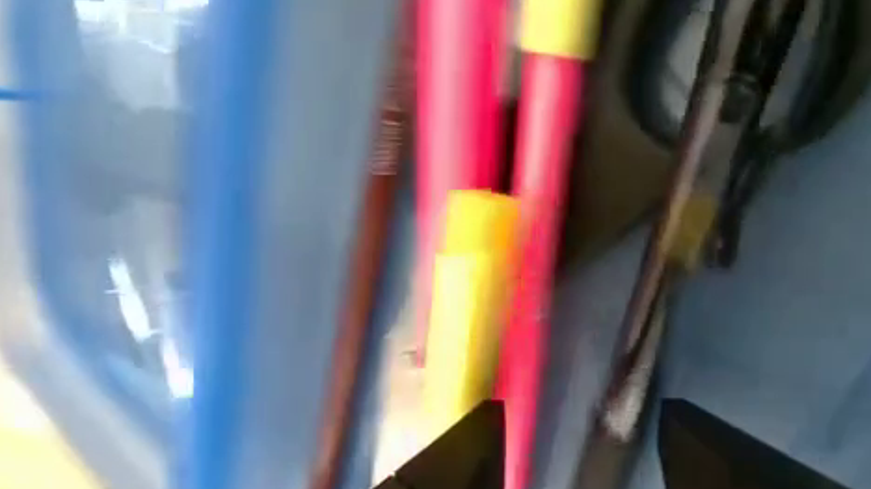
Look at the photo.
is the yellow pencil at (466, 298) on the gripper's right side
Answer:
no
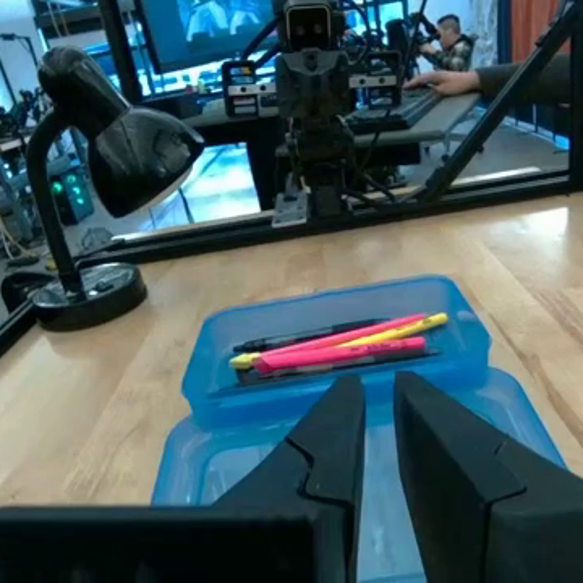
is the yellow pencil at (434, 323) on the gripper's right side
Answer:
yes
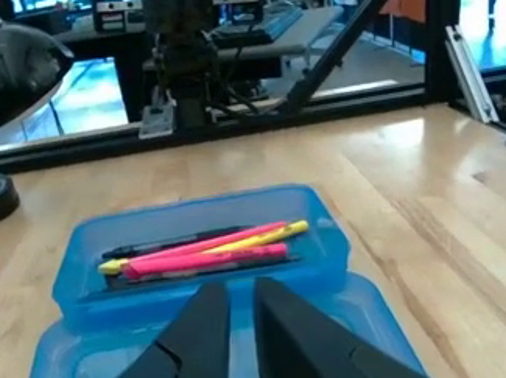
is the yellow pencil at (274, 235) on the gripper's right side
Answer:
yes
